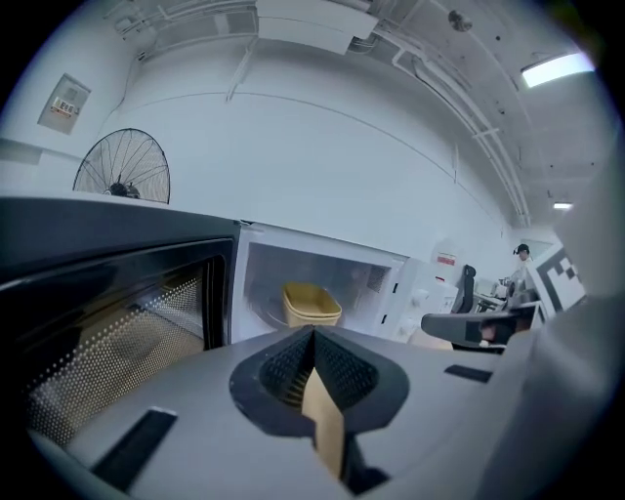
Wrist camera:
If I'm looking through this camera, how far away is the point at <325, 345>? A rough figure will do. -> 89 mm.
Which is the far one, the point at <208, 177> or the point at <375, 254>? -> The point at <375, 254>.
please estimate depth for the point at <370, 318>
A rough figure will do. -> 321 mm.
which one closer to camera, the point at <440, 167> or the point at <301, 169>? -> The point at <301, 169>.
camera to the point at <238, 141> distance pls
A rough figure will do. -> 191 mm.
